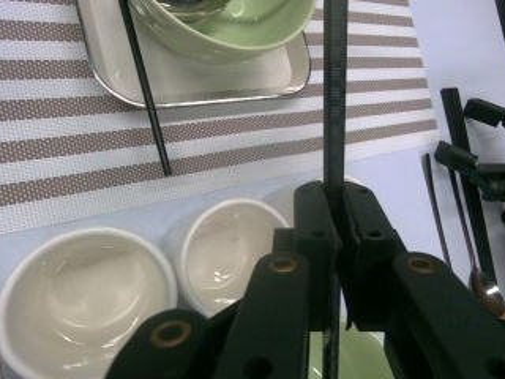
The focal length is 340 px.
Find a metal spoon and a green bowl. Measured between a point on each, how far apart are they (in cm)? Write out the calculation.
Metal spoon: pixel (483, 286), depth ≈ 35.8 cm
Green bowl: pixel (256, 26), depth ≈ 24.9 cm
Gap in the image plane ≈ 31.6 cm
Depth gap = 35.8 - 24.9 = 10.9 cm
Straight-line distance = √(gap in the image plane² + depth gap²) = √(31.6² + 10.9²) = 33.4 cm
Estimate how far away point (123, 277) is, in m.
0.199
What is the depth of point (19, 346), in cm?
13.1
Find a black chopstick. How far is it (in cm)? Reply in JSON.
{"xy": [133, 38], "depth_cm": 19.9}
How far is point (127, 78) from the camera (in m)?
0.215
